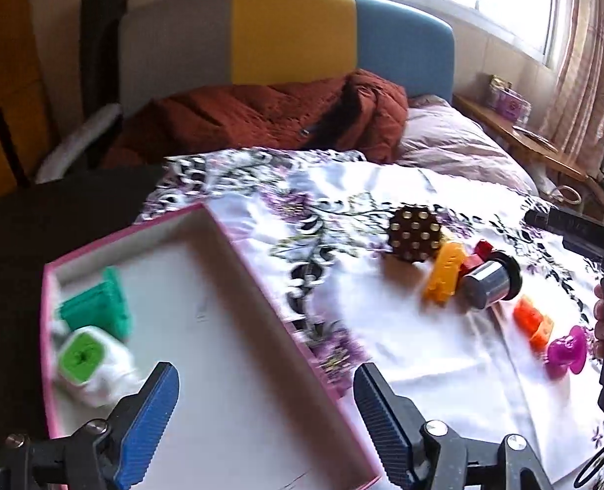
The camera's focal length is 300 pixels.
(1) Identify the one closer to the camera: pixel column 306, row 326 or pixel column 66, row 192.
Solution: Pixel column 306, row 326
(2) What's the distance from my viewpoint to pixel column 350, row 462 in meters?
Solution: 0.163 metres
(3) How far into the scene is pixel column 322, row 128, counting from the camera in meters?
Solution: 0.654 metres
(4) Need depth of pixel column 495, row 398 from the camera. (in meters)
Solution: 0.208 metres
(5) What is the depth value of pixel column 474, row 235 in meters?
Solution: 0.384 metres
